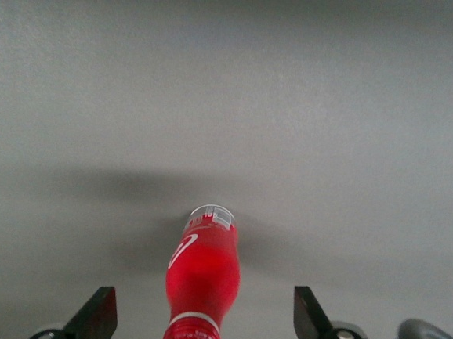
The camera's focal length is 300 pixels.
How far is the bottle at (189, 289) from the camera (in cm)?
18.2
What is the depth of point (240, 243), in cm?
30.1
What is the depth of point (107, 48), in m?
0.263
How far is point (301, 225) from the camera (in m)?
0.297
